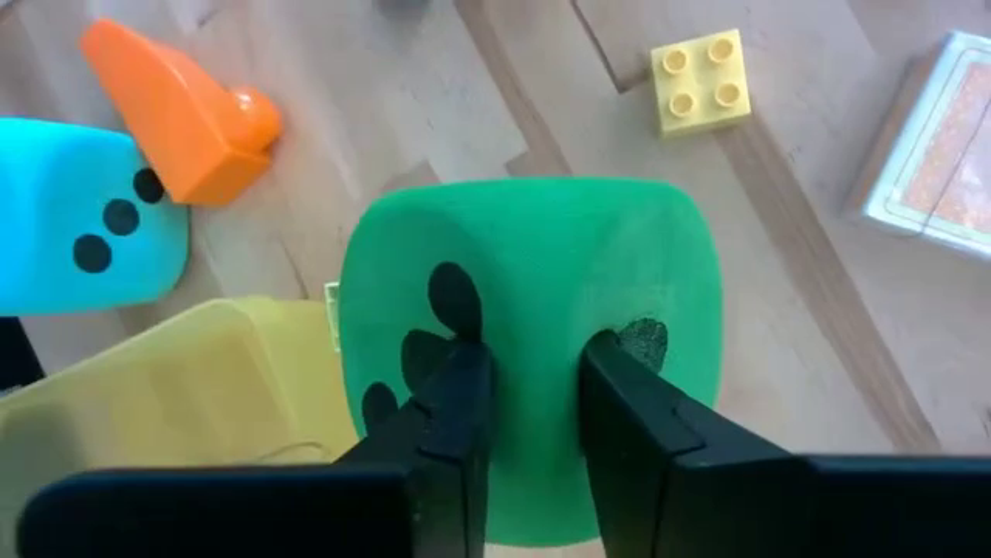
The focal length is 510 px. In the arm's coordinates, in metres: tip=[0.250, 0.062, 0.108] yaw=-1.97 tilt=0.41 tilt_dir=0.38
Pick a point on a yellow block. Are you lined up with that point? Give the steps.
Yellow block: at (700, 78)
Going straight down, the gripper lands at: (541, 363)
Error right in the image ≈ 0.039 m
Error up in the image ≈ 0.087 m
Image right, in the arm's axes = (cos(yaw), sin(yaw)) = (cos(-1.97), sin(-1.97)) = (-0.389, -0.921)
Image up, in the arm's axes = (-sin(yaw), cos(yaw)) = (0.921, -0.389)
Move = error right · image right + error up · image up = 0.039 · (-0.389, -0.921) + 0.087 · (0.921, -0.389) = (0.065, -0.070) m
Goal = tip + move = (0.250, 0.062) + (0.065, -0.070) = (0.315, -0.008) m
Distance to move = √(0.065² + (-0.070)²) = 0.096 m
Lined up (within 0.02 m)? 0.096 ≥ 0.02, so no
